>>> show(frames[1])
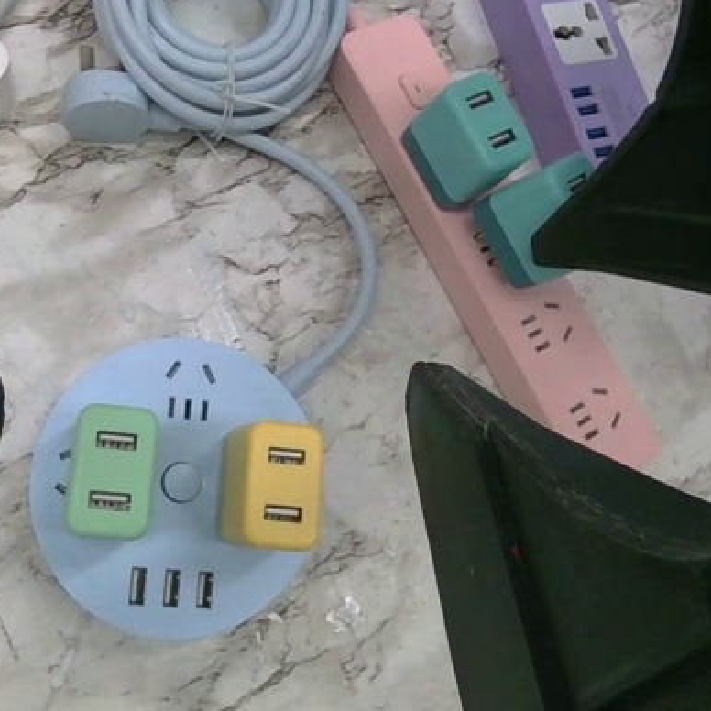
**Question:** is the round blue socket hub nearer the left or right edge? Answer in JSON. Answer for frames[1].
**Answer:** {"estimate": "left"}

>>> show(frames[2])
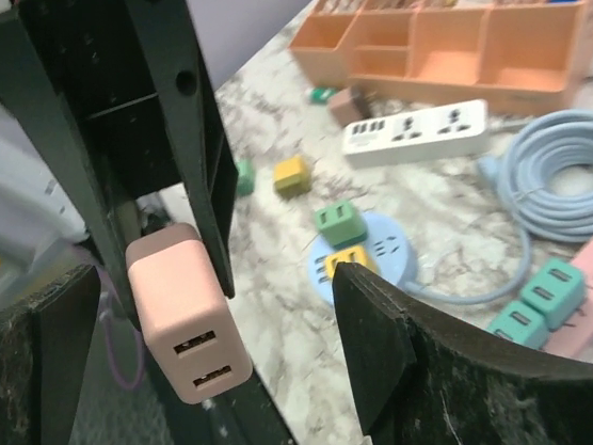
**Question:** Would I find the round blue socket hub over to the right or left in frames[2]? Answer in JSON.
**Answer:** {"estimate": "right"}

